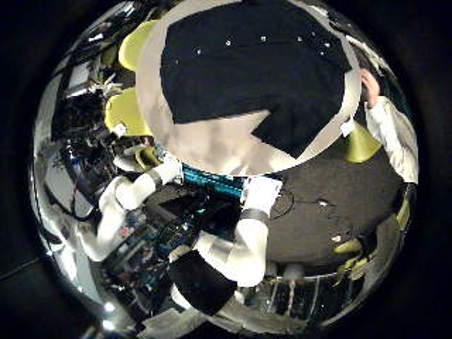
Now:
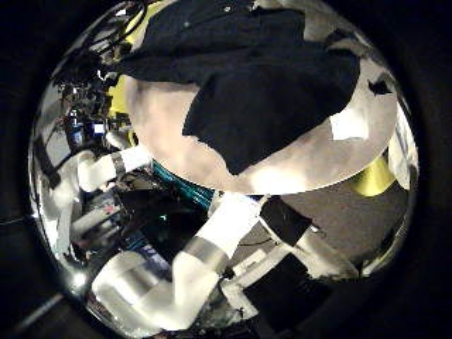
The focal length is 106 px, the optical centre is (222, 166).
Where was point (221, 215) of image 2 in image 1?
[254, 193]
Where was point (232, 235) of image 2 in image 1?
[268, 201]
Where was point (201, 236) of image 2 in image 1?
[247, 208]
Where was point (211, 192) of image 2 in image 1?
[241, 182]
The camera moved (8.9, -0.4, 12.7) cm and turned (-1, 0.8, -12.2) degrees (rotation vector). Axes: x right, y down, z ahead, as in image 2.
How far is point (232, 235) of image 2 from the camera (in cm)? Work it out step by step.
In image 1: (268, 201)
Lens distortion: too large to triangulate
Depth ≈ 20.5 cm
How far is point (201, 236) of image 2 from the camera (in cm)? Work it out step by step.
In image 1: (247, 208)
Lens distortion: too large to triangulate
Depth ≈ 19.0 cm
